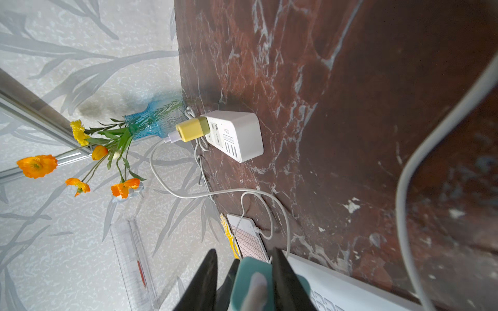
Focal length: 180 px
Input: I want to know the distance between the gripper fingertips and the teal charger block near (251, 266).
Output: Distance is 0.9 cm.
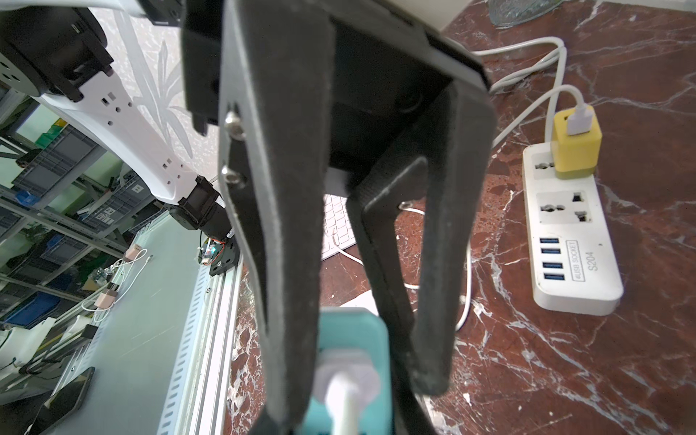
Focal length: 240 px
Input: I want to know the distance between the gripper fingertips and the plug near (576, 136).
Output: Distance is 24.8 cm.
